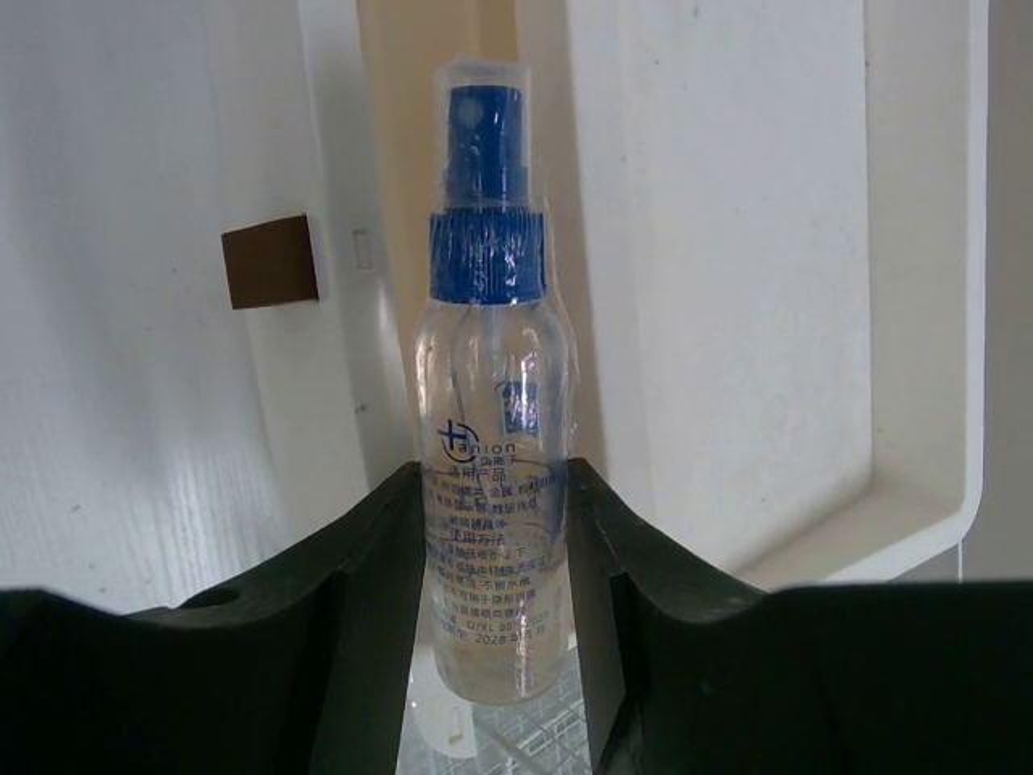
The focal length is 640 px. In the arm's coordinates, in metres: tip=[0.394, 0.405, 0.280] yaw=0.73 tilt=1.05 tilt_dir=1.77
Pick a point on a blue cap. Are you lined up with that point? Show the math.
Blue cap: at (486, 238)
Where the gripper would land if lowered straight down: (205, 421)
Offset right in the image: about -0.022 m (as if seen from straight overhead; perspective puts the point's pixel right of the landing spot)
Offset up in the image: about 0.047 m
Image right, in the arm's axes = (cos(yaw), sin(yaw)) = (cos(0.73), sin(0.73)) = (0.745, 0.667)
Image up, in the arm's axes = (-sin(yaw), cos(yaw)) = (-0.667, 0.745)
Move = offset right * image right + offset up * image up = -0.022 * (0.745, 0.667) + 0.047 * (-0.667, 0.745) = (-0.048, 0.020) m
New position = tip + move = (0.394, 0.405) + (-0.048, 0.020) = (0.346, 0.425) m
Distance to move = sqrt((-0.048)^2 + 0.020^2) = 0.052 m
Lined up (within 0.02 m)? 0.052 >= 0.02, so no
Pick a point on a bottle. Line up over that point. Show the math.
Bottle: at (493, 347)
Where the gripper would land if lowered straight down: (205, 421)
Offset right in the image: about -0.020 m (as if seen from straight overhead; perspective puts the point's pixel right of the landing spot)
Offset up in the image: about 0.027 m
Image right, in the arm's axes = (cos(yaw), sin(yaw)) = (cos(0.73), sin(0.73)) = (0.745, 0.667)
Image up, in the arm's axes = (-sin(yaw), cos(yaw)) = (-0.667, 0.745)
Move = offset right * image right + offset up * image up = -0.020 * (0.745, 0.667) + 0.027 * (-0.667, 0.745) = (-0.033, 0.007) m
New position = tip + move = (0.394, 0.405) + (-0.033, 0.007) = (0.361, 0.412) m
Distance to move = sqrt((-0.033)^2 + 0.007^2) = 0.034 m
Lined up already (within 0.02 m)? 0.034 >= 0.02, so no
